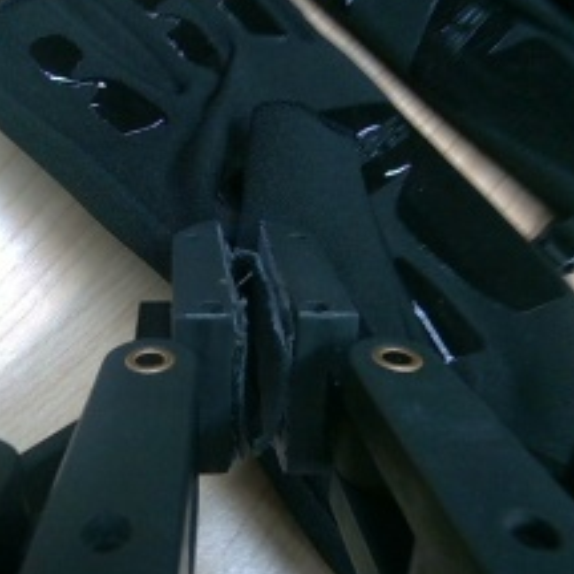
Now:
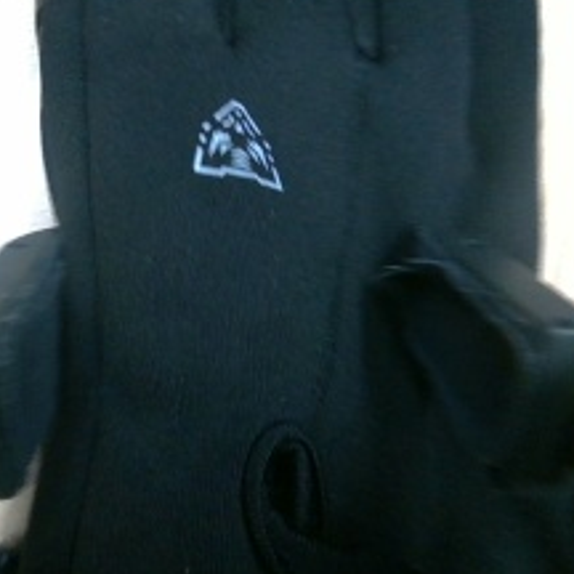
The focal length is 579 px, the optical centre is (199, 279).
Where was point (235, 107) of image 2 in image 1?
out of view
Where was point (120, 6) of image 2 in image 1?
out of view
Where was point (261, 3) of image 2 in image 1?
out of view
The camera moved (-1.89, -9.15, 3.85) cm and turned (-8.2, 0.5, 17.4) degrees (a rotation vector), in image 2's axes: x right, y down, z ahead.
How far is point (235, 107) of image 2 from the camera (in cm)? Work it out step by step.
In image 1: out of view, so can't triangulate
Depth by eye ≈ 10.1 cm
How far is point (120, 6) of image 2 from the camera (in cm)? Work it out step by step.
In image 1: out of view, so can't triangulate
Depth by eye ≈ 10.2 cm
